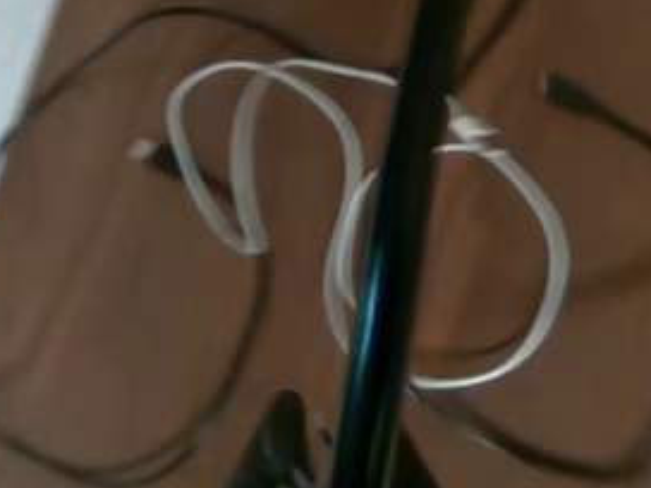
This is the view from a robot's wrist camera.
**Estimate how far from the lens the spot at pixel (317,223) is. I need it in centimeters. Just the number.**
42.6

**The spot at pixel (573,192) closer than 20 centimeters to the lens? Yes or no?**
No.

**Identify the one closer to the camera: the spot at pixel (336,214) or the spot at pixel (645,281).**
spot at pixel (645,281)

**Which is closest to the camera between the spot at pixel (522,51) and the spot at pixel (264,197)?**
spot at pixel (522,51)

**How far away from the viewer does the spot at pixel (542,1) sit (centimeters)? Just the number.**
37.7

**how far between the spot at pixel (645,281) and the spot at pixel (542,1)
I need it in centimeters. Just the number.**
14.4

